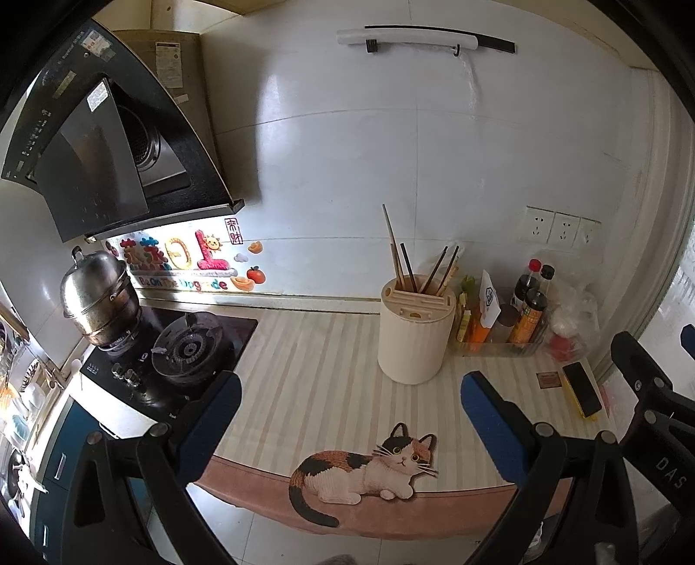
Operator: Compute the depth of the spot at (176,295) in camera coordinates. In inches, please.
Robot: 32.6 in.
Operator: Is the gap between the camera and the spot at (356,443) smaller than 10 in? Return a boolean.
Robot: False
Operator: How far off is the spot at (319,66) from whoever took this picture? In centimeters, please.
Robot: 37.3 cm.
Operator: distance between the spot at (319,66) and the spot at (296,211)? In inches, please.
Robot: 13.2 in.
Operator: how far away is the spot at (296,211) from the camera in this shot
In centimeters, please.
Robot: 59.1 cm.
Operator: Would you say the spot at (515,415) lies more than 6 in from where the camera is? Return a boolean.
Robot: False
